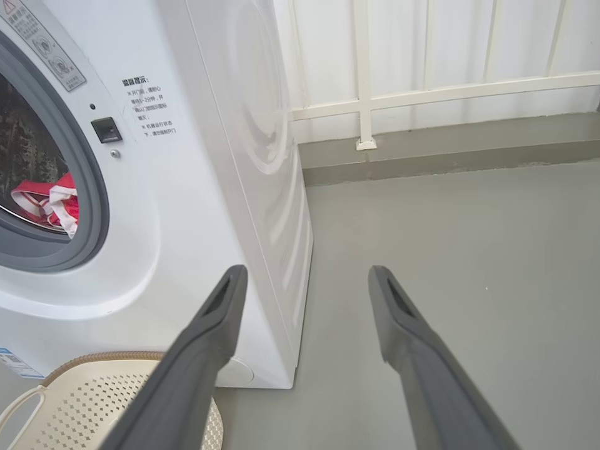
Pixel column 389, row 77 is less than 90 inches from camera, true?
Yep.

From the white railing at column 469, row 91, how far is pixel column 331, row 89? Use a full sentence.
The estimated distance from pixel column 331, row 89 to the white railing at column 469, row 91 is 18 inches.

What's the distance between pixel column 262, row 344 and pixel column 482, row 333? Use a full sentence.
From pixel column 262, row 344 to pixel column 482, row 333 it is 16 inches.

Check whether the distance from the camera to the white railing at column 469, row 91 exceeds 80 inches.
Nope.

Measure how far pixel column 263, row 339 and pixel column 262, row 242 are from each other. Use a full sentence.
The segment joining pixel column 263, row 339 and pixel column 262, row 242 has a length of 5 inches.

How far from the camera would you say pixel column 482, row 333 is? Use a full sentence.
Judging by eye, pixel column 482, row 333 is 22 inches from the camera.

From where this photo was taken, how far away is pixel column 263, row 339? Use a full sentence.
Pixel column 263, row 339 appears at a camera distance of 17 inches.

